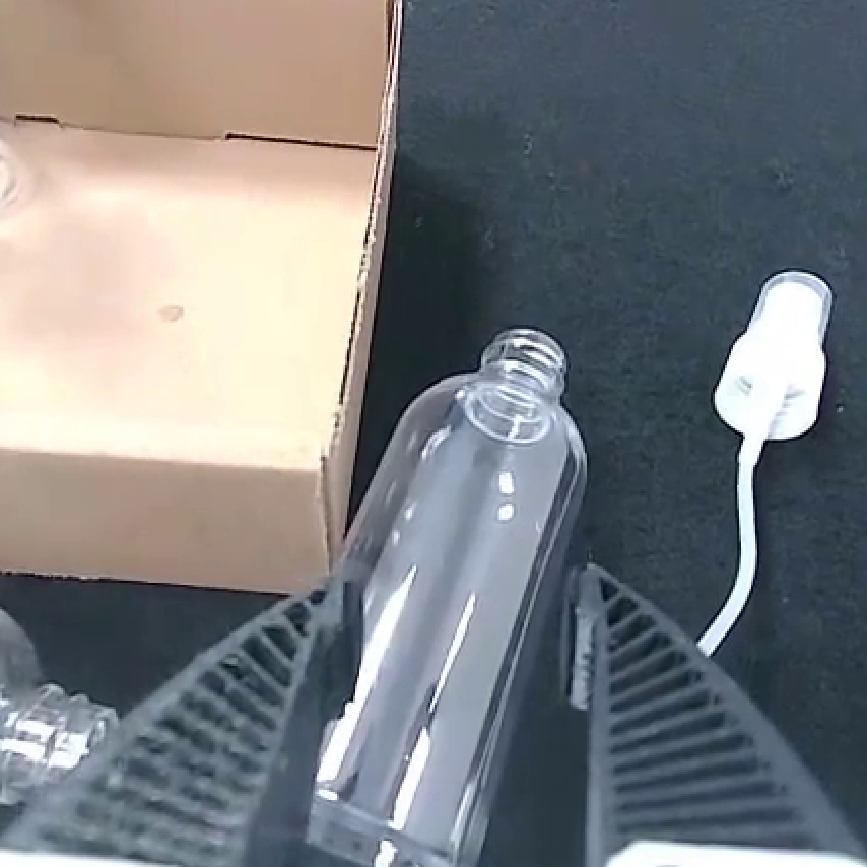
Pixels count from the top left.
| the round-shouldered open bottle - width | 4 cm |
| longest extent of the round-shouldered open bottle | 11 cm |
| the round-shouldered open bottle depth value | 17 cm |
